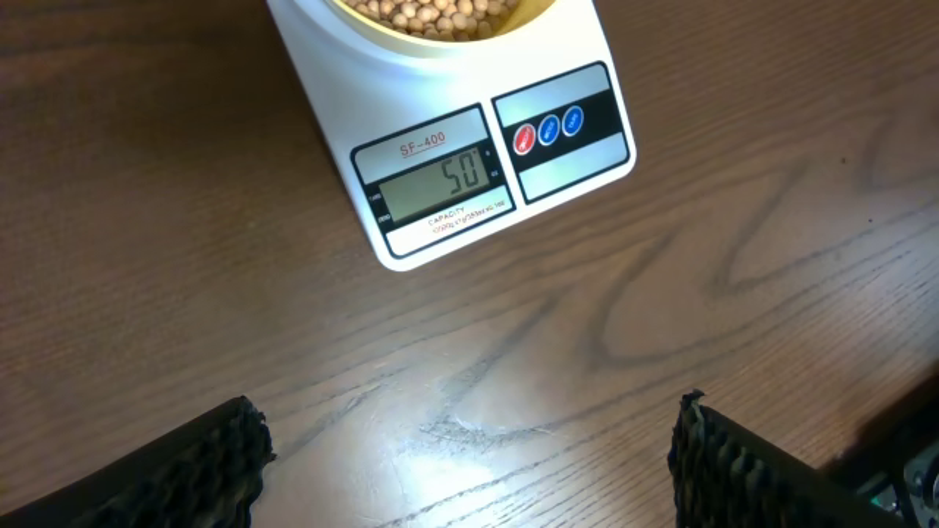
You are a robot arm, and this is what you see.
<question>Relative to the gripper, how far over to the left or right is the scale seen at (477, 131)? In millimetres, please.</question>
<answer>right by 2 mm</answer>
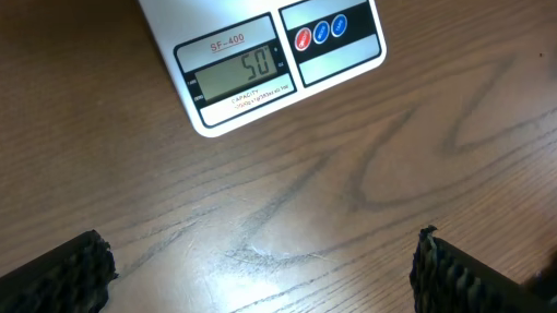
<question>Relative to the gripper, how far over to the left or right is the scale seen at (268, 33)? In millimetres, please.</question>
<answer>right by 2 mm</answer>
